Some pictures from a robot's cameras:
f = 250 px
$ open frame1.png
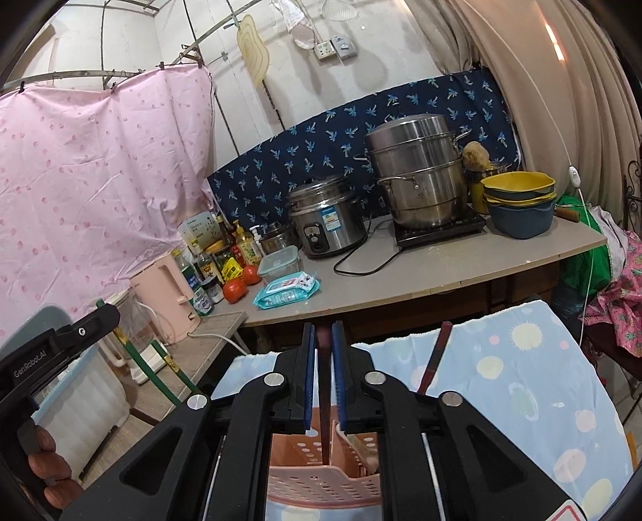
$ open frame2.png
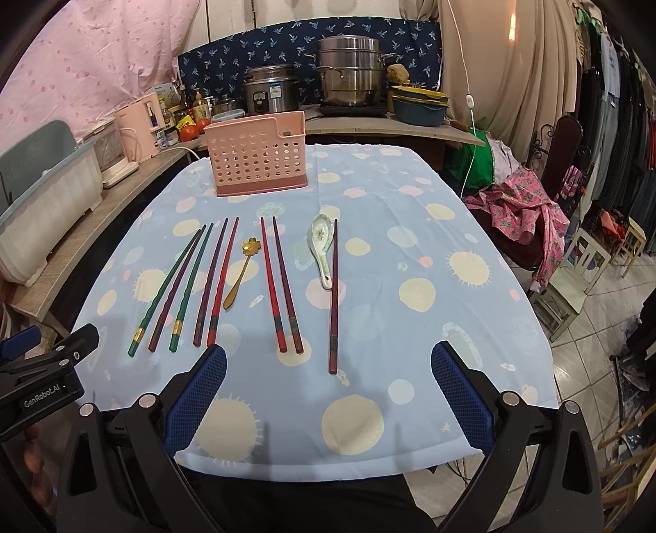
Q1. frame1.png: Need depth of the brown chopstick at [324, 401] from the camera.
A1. 4.5 in

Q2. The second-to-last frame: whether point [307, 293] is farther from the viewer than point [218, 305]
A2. Nope

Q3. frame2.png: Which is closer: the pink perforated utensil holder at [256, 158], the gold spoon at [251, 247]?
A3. The gold spoon

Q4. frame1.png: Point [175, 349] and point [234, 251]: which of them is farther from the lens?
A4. Point [234, 251]

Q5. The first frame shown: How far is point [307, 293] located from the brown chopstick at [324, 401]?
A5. 21.6 in

